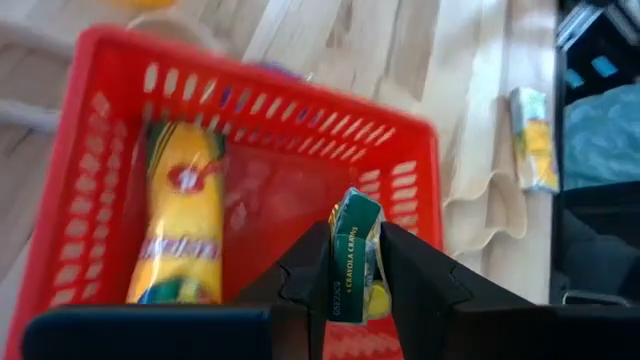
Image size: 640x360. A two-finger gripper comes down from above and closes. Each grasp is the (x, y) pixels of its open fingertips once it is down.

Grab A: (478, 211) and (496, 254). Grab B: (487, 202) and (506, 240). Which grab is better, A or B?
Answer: A

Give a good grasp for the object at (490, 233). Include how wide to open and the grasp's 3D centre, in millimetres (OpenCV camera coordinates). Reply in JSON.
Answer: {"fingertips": [[475, 220], [489, 252]], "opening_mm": 28, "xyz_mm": [126, 42, 252]}

